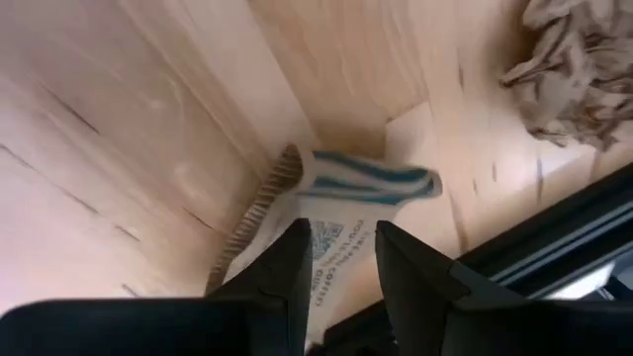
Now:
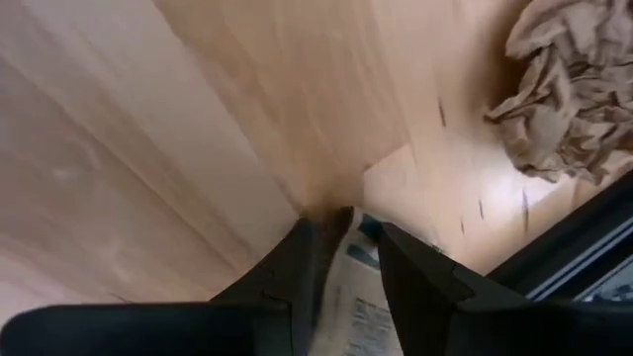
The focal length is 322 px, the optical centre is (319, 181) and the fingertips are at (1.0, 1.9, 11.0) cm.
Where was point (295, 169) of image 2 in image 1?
[328, 116]
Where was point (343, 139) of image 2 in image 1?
[370, 94]
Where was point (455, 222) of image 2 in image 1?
[468, 181]
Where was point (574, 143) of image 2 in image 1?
[588, 113]
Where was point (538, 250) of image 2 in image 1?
[551, 216]
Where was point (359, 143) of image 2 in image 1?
[384, 99]
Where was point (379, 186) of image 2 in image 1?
[399, 138]
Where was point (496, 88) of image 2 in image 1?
[511, 55]
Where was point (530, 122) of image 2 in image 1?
[539, 87]
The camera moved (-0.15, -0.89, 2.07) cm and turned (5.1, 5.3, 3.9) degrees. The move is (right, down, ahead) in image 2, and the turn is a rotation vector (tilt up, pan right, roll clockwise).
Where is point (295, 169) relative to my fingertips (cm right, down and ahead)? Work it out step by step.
Match in image 1: (328, 116)
Lens distortion: small
Corrected for the turn = (328, 116) rotated by (-5.1, -5.3, -3.9) degrees = (295, 146)
Disparity in y = 146 - 169 = -23 px
Pixels from centre = 146 - 181 = -35 px
Depth = (focal length · move down - pixels from centre · move ahead) / disparity = (322 · (-0.89) - (-35) · 2.07) / (-23) = (-286.58 - (-72.45)) / (-23) = -214.13 / (-23) = 9.3 cm
Right of the camera = (x - centre x) · depth / focal length = (295 - 319) · 9.3 / 322 = -0.7 cm
Down from the camera = (y - centre y) · depth / focal length = (169 - 181) · 9.3 / 322 = -0.3 cm
From the fingertips = (right, down, depth) - fingertips = (-0.7, -0.3, 9.3) - (1.0, 1.9, 11.0) = (-1.7, -2.2, -1.7) cm
Would closing now pinch that exact spot? no
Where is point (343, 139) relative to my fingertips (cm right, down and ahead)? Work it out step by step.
Match in image 1: (370, 94)
Lens distortion: small, but there's too little parallax to triangulate reliably
Depth ≈ 9.5 cm
Right of the camera = (x - centre x) · depth / focal length = (343 - 319) · 9.5 / 322 = 0.7 cm
Down from the camera = (y - centre y) · depth / focal length = (139 - 181) · 9.5 / 322 = -1.2 cm
From the fingertips = (right, down, depth) - fingertips = (0.7, -1.2, 9.5) - (1.0, 1.9, 11.0) = (-0.3, -3.1, -1.5) cm
Would closing now pinch that exact spot? no
